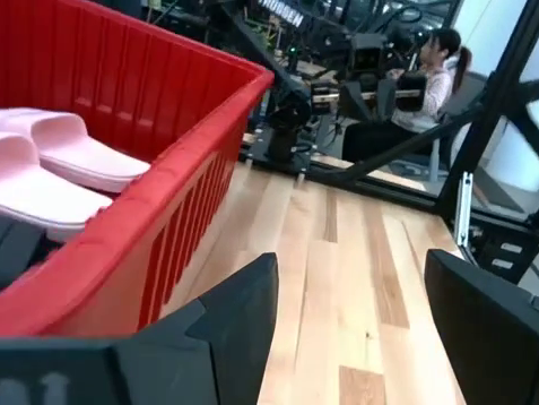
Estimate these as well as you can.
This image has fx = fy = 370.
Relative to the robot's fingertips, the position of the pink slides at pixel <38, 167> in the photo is higher.
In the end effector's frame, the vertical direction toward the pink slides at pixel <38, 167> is down.
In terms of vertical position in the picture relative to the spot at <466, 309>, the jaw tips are further up.
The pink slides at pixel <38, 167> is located 449 mm from the end effector's fingertips.
